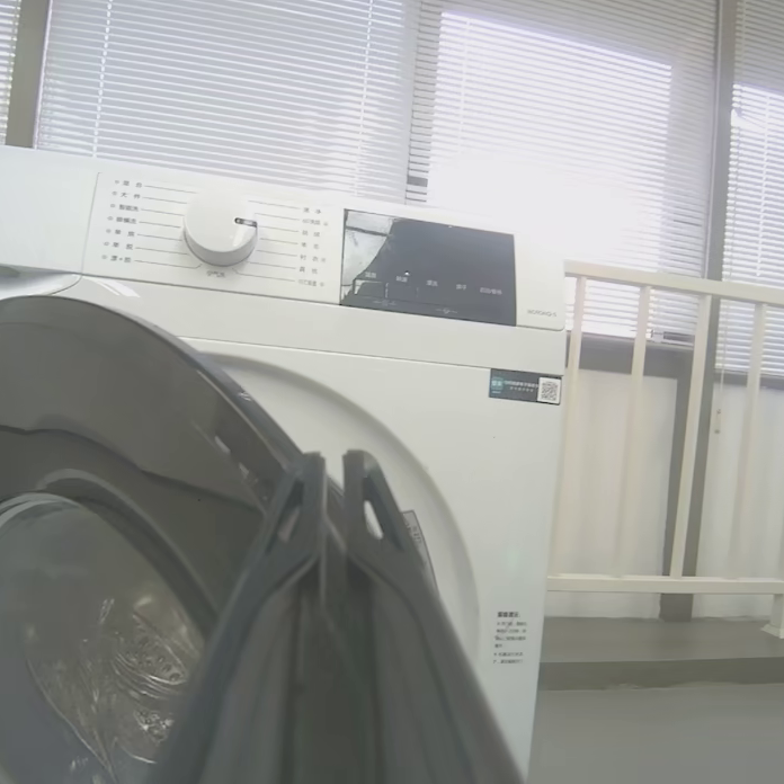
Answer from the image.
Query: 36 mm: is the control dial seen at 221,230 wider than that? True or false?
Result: true
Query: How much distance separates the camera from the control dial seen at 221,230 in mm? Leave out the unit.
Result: 407
